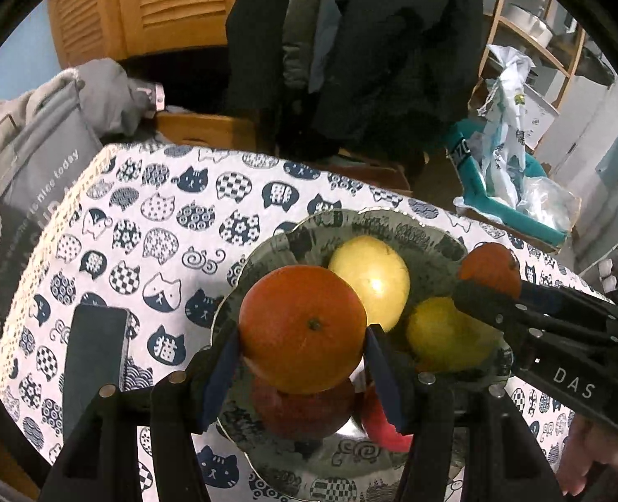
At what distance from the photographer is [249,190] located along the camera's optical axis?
261 mm

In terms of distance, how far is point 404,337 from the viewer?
0.656 feet

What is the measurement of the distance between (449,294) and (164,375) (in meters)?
0.276

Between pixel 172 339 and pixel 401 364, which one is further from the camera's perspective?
pixel 172 339

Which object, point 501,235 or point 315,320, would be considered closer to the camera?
point 315,320

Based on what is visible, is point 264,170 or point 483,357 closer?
point 483,357

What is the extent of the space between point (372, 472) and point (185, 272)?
0.254 metres

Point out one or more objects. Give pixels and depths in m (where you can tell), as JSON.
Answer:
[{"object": "dark phone-like slab", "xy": [92, 354], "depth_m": 0.156}, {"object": "green patterned plate", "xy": [302, 482]}, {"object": "cat-print cloth", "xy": [137, 239], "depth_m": 0.226}]

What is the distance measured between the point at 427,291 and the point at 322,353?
0.176 metres

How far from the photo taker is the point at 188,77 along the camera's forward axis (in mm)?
574

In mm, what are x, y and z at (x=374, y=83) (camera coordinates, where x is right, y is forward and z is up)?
(108, 336, 272)

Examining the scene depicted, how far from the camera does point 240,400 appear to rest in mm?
169

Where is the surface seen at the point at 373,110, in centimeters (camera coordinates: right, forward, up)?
(11.7, 39.4, 25.1)

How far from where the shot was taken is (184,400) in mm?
63

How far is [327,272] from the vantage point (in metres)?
0.119

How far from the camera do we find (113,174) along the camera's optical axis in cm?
25.0

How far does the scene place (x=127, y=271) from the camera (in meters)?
0.210

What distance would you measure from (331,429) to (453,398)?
4.13 inches
